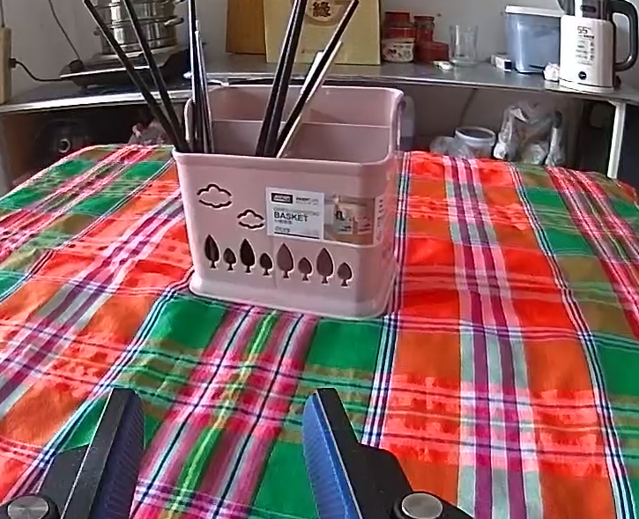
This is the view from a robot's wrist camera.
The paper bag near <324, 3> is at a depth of 135.1 centimeters.
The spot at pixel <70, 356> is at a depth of 32.7 centimeters.
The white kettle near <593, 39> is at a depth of 110.3 centimeters.
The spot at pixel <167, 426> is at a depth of 27.9 centimeters.
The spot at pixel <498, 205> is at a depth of 56.3 centimeters.
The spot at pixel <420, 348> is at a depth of 34.1 centimeters.
